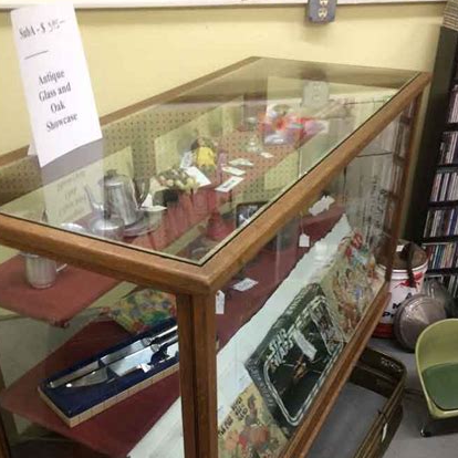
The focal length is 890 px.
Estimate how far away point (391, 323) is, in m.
3.11
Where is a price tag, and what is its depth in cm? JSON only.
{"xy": [54, 79], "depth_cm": 168.5}
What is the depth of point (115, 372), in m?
1.93
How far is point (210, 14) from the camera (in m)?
2.78
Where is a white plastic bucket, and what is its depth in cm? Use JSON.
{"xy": [402, 287], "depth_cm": 303.6}
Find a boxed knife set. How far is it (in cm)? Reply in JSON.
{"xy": [112, 374], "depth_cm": 192.9}
